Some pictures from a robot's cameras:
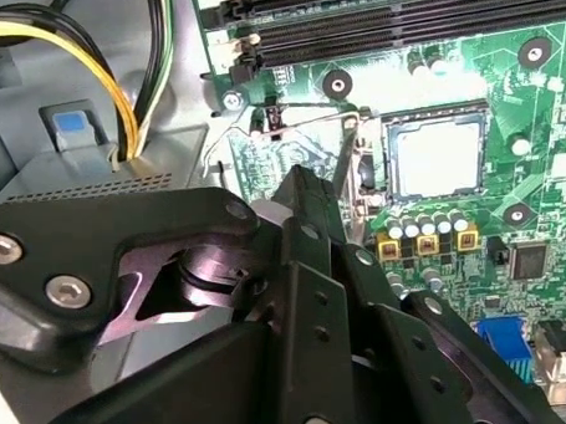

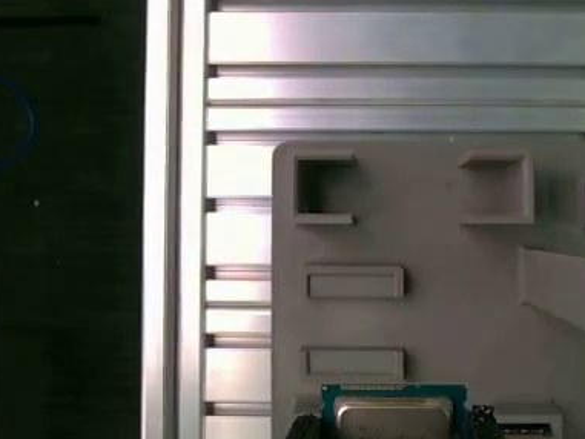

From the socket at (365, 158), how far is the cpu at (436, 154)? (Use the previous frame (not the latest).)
The socket at (365, 158) and the cpu at (436, 154) are 2.9 cm apart.
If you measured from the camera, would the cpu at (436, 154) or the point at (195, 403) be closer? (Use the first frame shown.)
Of the cpu at (436, 154) and the point at (195, 403), the lower depth value goes to the point at (195, 403).
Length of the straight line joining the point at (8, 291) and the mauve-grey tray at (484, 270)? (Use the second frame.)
The segment joining the point at (8, 291) and the mauve-grey tray at (484, 270) has a length of 116.5 cm.
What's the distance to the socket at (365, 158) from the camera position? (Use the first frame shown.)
The z-distance from the camera to the socket at (365, 158) is 21.3 cm.
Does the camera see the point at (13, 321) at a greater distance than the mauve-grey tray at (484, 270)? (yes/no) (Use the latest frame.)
yes
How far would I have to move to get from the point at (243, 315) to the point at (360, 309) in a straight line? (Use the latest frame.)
A straight line from the point at (243, 315) to the point at (360, 309) would be 7.0 cm long.
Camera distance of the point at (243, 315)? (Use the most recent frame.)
The depth of the point at (243, 315) is 36.4 cm.
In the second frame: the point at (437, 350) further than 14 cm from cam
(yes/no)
yes
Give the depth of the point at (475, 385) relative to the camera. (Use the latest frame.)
In camera coordinates, the point at (475, 385) has a depth of 34.0 cm.
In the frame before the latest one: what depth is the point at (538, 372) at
The range from the camera to the point at (538, 372) is 26.0 cm.
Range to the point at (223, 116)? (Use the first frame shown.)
As far as I can tell, the point at (223, 116) is 20.8 cm from the camera.
